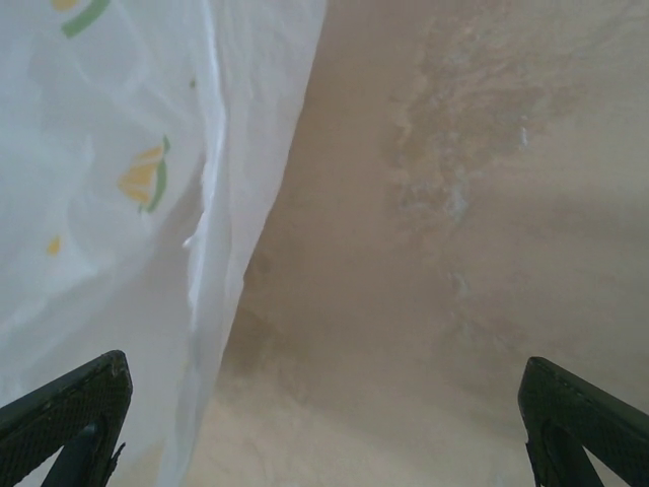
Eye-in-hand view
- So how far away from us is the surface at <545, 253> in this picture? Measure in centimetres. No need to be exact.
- Estimated at 16 cm.
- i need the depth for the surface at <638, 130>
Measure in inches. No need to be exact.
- Depth: 6 in.
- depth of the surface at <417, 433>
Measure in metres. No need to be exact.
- Its depth is about 0.17 m.
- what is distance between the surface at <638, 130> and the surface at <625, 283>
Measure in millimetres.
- Around 64 mm.
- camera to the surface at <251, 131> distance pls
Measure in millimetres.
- Approximately 303 mm.
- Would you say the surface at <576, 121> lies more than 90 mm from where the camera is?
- Yes
